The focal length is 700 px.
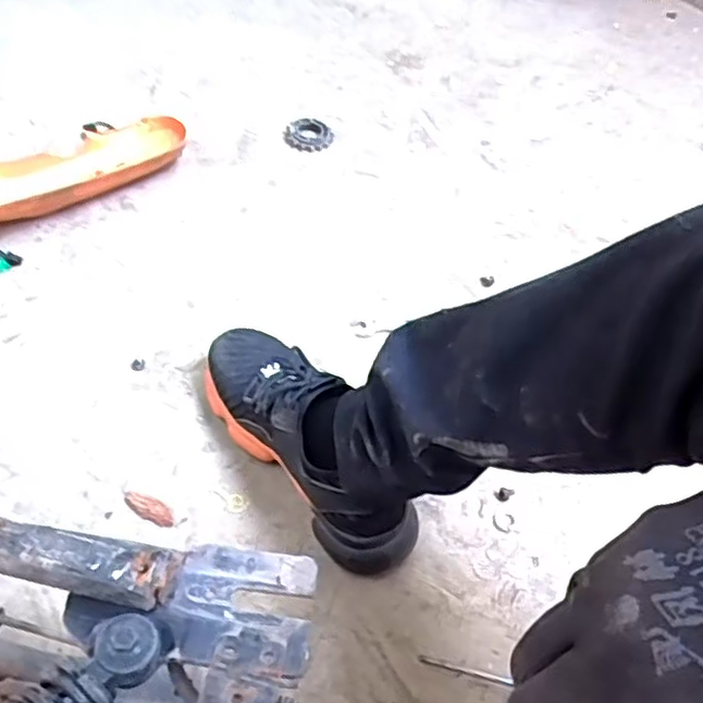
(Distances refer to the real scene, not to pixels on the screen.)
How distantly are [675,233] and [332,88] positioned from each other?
2.772ft

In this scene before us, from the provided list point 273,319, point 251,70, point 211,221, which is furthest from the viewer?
point 251,70

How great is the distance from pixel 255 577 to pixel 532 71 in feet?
3.29

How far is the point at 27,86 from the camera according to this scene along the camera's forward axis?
0.99m

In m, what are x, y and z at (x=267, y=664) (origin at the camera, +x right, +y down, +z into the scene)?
(-0.042, 0.156, 0.349)

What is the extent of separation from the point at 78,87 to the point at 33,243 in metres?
0.31

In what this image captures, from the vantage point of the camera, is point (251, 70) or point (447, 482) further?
point (251, 70)

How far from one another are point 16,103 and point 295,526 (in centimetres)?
73.6

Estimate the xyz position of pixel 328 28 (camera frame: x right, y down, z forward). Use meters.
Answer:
(-0.038, -0.528, 1.148)

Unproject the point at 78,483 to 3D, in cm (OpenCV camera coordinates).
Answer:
(-25.1, 12.2, 64.6)

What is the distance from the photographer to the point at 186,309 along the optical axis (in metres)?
0.78

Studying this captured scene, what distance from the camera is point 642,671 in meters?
0.15

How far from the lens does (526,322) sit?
0.40 m

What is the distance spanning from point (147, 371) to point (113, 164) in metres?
0.33

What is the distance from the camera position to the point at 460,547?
0.63 meters

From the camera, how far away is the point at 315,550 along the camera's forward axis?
0.62 m

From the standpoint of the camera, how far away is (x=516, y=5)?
129.6 cm

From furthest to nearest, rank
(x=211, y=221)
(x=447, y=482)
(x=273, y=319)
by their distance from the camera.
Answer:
(x=211, y=221) → (x=273, y=319) → (x=447, y=482)

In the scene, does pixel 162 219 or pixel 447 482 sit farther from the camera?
pixel 162 219

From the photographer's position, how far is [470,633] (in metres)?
0.58

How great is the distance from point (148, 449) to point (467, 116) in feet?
2.27

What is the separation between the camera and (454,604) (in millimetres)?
598
